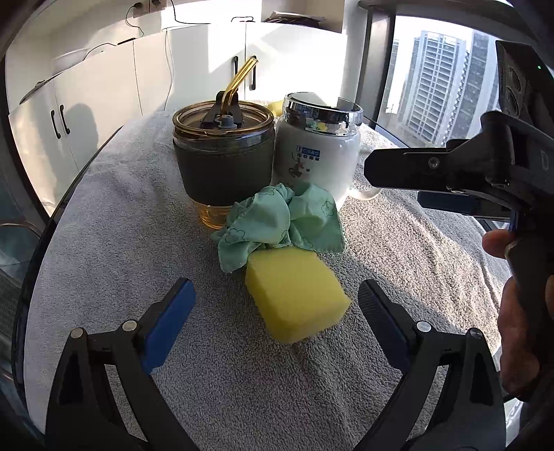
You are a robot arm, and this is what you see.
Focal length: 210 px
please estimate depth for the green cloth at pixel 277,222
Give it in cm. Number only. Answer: 15
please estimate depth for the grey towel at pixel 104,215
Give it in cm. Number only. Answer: 22
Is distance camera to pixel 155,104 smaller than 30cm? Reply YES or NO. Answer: NO
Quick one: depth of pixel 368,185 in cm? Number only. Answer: 29
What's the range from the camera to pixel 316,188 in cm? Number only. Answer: 17
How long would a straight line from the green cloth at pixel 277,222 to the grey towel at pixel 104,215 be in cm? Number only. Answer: 24
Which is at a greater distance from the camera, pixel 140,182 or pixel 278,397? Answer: pixel 140,182
